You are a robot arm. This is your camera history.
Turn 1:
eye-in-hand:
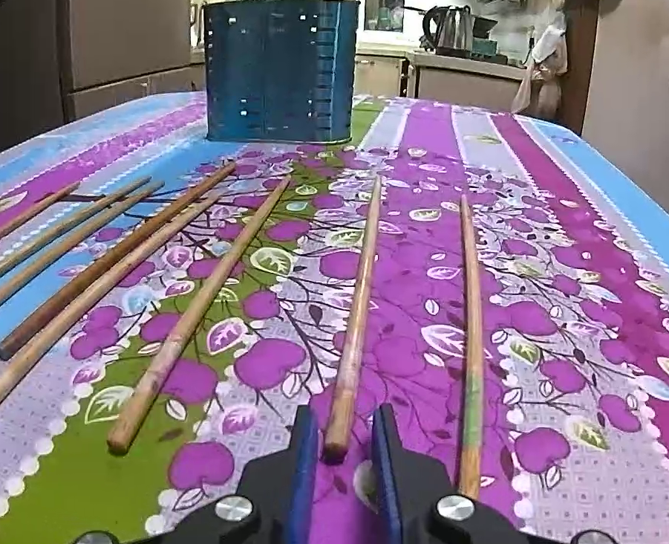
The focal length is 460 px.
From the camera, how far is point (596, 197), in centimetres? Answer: Approximately 35.3 cm.
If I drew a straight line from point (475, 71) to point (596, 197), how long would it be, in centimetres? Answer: Approximately 144.9 cm.
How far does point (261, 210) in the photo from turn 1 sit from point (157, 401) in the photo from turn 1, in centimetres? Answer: Approximately 14.8 cm.
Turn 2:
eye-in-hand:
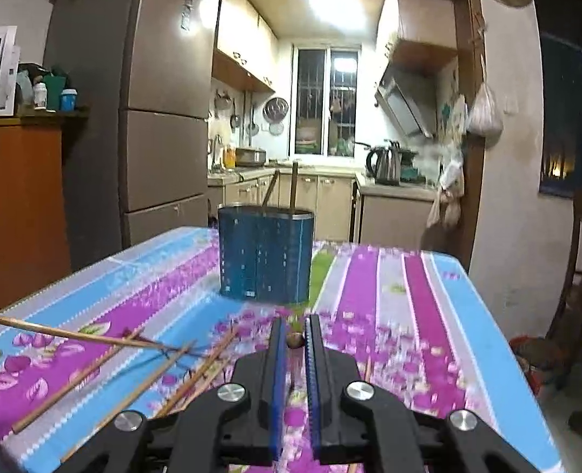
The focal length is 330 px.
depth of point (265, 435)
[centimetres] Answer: Approximately 6.4 cm.
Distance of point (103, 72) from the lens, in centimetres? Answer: Approximately 94.0 cm.
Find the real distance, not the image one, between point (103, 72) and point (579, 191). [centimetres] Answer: Approximately 231.8 cm.
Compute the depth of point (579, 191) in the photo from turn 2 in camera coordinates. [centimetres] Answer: Approximately 131.1 cm.
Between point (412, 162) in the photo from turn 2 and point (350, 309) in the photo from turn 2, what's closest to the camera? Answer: Point (350, 309) in the photo from turn 2.
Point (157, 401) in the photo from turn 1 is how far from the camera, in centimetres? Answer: Approximately 13.8 cm.
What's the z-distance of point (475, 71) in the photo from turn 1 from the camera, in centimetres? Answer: Approximately 157.9 cm.
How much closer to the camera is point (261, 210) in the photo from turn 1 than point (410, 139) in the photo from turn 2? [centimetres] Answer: 248.6 cm.
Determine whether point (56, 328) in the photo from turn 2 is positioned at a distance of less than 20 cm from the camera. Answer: No.
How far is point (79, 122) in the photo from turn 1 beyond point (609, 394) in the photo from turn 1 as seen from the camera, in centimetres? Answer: Approximately 47.5 cm.
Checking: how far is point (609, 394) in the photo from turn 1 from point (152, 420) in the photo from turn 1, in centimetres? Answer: Approximately 16.2 cm.
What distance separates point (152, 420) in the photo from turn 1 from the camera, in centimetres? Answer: Approximately 13.0 cm.
